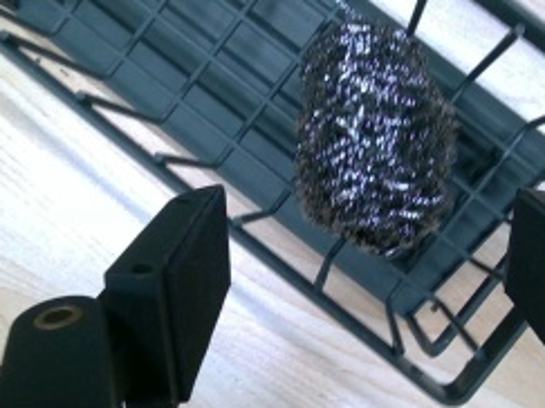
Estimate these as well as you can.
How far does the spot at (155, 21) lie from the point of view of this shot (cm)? Close to 20.9 centimetres.
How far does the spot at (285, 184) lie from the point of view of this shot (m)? Approximately 0.208 metres.
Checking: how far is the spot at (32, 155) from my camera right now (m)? The spot at (32, 155) sits about 0.247 metres away.
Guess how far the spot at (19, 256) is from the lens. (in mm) Roughly 250 millimetres.
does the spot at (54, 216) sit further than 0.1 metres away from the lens Yes
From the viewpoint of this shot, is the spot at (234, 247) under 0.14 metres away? No
